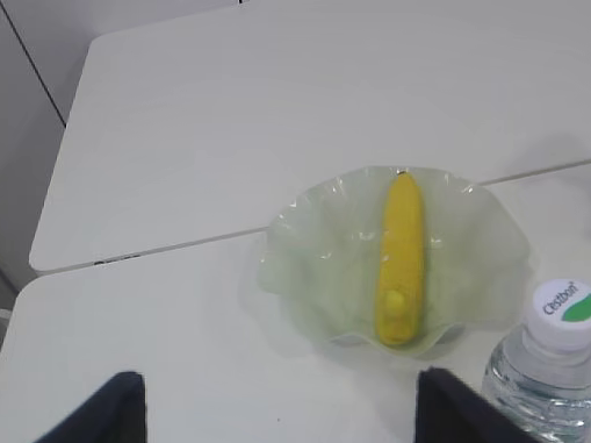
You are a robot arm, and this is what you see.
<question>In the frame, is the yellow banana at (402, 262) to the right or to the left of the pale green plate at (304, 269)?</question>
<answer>right</answer>
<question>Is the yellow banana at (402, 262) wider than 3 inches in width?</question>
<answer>nope</answer>
